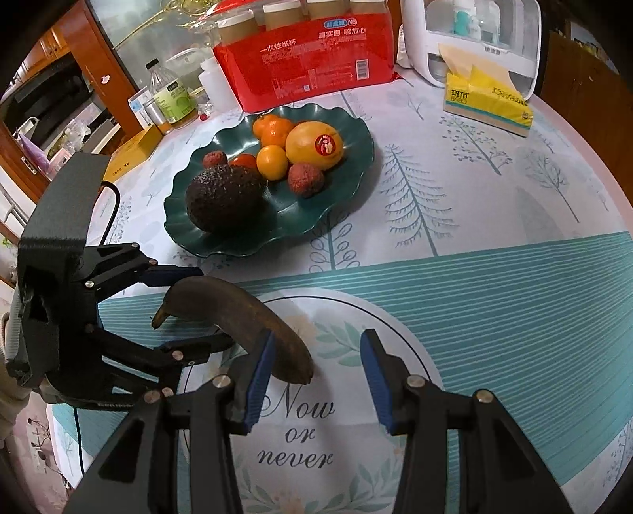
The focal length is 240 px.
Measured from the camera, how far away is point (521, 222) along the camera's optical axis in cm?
16.3

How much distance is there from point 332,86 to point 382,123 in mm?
148

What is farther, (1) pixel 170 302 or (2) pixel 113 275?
(1) pixel 170 302

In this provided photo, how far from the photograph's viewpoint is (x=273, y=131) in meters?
0.217

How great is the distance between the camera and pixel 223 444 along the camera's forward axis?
0.049 metres

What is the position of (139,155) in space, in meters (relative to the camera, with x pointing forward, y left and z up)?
(0.383, 0.396, 0.259)

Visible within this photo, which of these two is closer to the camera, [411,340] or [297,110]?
[411,340]

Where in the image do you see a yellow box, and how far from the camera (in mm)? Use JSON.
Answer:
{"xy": [134, 152], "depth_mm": 372}

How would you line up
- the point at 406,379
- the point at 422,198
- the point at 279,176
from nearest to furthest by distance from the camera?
the point at 406,379
the point at 422,198
the point at 279,176

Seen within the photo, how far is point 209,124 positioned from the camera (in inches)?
15.04

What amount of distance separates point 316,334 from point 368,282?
52 mm

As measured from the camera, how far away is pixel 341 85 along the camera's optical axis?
321mm

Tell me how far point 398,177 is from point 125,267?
0.252 meters

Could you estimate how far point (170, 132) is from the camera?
43.9cm

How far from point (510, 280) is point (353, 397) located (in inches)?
5.87

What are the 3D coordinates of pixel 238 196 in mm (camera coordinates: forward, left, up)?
(185, 65, 62)

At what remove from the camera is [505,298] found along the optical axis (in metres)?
0.141

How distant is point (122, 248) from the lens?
15.3cm
